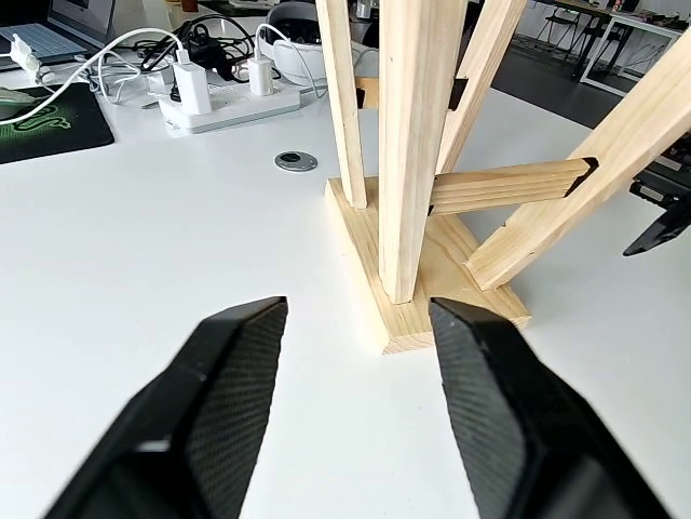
Operator: The spot at (430, 148) is how far from the camera (cm)? Tell me briefly.
Robot: Looks like 16.2 cm.
Operator: What's the z-distance of the spot at (297, 200) from the camera (cm)? Tell me briefly.
Robot: That's 40.1 cm.
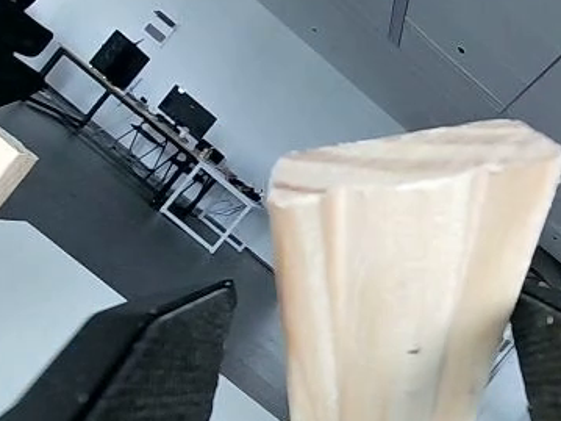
Operator: The spot at (450, 348) is how far from the camera (cm)? Tell me briefly.
Robot: Looks like 8.3 cm.
Operator: What's the z-distance of the spot at (536, 144) from the camera (cm)? Tell me briefly.
Robot: That's 7.8 cm.
